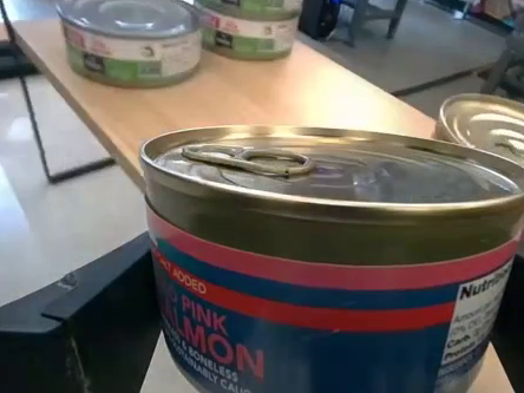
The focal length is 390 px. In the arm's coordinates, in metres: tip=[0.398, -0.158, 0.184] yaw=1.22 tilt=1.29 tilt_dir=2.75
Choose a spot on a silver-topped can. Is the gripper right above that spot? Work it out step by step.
Silver-topped can: at (132, 34)
Spot straight below the gripper: below the image
Offset right in the image ≈ -0.101 m
Offset up in the image ≈ 0.143 m
Image right, in the arm's axes = (cos(yaw), sin(yaw)) = (cos(1.22), sin(1.22)) = (0.344, 0.939)
Image up, in the arm's axes = (-sin(yaw), cos(yaw)) = (-0.939, 0.344)
Move = offset right × image right + offset up × image up = -0.101 × (0.344, 0.939) + 0.143 × (-0.939, 0.344) = (-0.169, -0.046) m
Goal = tip + move = (0.398, -0.158) + (-0.169, -0.046) = (0.229, -0.204) m
Distance to move = √((-0.169)² + (-0.046)²) = 0.175 m
Lined up (within 0.02 m)? 0.175 ≥ 0.02, so no
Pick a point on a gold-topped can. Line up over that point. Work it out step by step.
Gold-topped can: at (486, 122)
Spot straight below the gripper: below the image
Offset right in the image ≈ 0.086 m
Offset up in the image ≈ 0.093 m
Image right, in the arm's axes = (cos(yaw), sin(yaw)) = (cos(1.22), sin(1.22)) = (0.344, 0.939)
Image up, in the arm's axes = (-sin(yaw), cos(yaw)) = (-0.939, 0.344)
Move = offset right × image right + offset up × image up = 0.086 × (0.344, 0.939) + 0.093 × (-0.939, 0.344) = (-0.058, 0.113) m
Goal = tip + move = (0.398, -0.158) + (-0.058, 0.113) = (0.340, -0.045) m
Distance to move = √((-0.058)² + 0.113²) = 0.127 m
Lined up before the move (within 0.02 m)? 0.127 ≥ 0.02, so no
